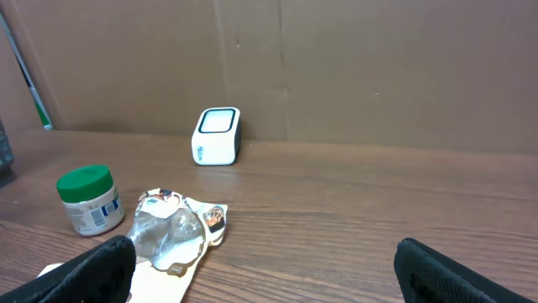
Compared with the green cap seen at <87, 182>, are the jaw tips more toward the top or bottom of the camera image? Bottom.
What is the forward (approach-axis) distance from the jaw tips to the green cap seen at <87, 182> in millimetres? 246 millimetres.
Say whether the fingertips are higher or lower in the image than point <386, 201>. Lower.
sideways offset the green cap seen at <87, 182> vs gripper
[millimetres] 248 millimetres left.
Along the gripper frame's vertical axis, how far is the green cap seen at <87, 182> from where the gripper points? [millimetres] 122 millimetres down.
